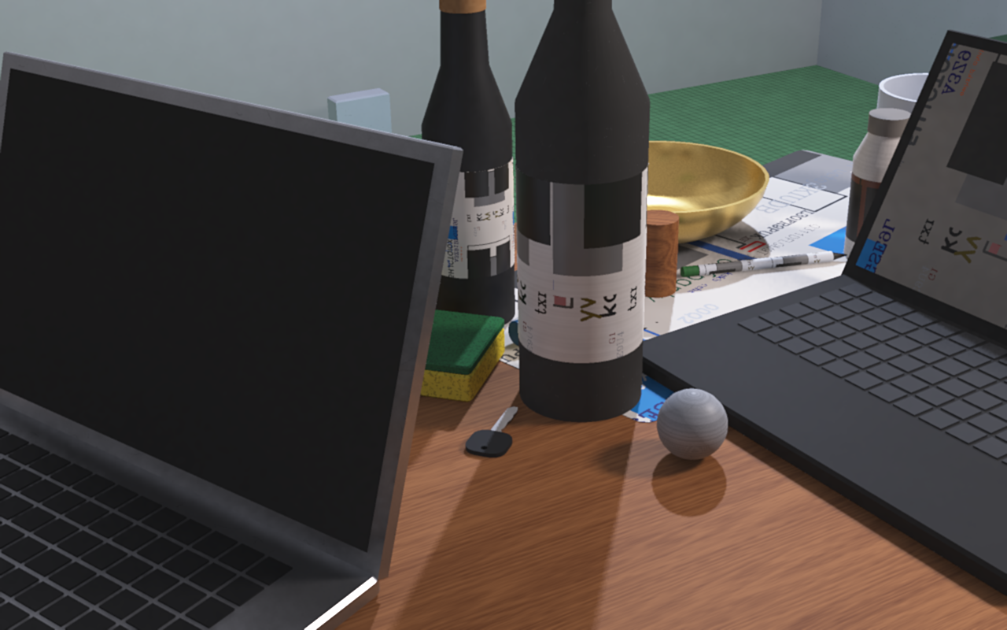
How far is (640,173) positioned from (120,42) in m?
2.717

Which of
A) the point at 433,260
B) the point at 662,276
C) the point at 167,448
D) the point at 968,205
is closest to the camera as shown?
the point at 433,260

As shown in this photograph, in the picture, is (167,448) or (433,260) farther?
(167,448)

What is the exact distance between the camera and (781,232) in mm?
1032

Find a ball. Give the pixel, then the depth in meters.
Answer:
(691, 424), 0.706 meters

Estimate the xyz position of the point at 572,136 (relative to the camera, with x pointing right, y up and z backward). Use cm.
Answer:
(3.7, 9.6, -69.3)

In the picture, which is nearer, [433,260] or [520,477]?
[433,260]

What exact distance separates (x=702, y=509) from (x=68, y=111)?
1.377ft

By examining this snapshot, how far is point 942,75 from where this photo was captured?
89.3 cm

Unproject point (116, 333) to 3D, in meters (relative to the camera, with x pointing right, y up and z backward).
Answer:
(-0.216, -0.010, -0.717)

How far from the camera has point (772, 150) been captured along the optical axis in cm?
346.2

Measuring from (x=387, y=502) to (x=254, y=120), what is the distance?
0.205 m

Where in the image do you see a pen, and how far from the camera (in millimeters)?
(759, 264), 962 millimeters

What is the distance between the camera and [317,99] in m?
3.466

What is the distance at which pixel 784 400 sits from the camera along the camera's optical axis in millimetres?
763

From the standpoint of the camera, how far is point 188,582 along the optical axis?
2.024 ft

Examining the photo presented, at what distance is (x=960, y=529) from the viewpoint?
64.2cm

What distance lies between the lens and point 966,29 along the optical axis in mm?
3651

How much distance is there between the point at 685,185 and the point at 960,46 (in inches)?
10.72
